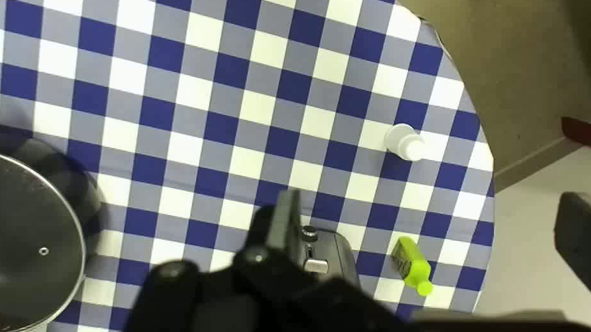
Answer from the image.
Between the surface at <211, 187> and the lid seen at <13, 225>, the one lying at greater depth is the surface at <211, 187>.
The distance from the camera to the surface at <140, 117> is 0.644 meters.
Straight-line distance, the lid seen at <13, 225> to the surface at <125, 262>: 0.176 meters.
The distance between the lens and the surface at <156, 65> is 0.626 meters.
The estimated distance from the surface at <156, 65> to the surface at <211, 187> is 0.178 meters.
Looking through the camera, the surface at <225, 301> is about 0.112 meters away.
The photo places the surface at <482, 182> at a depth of 0.683 meters.
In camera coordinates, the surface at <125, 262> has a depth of 0.700 meters.
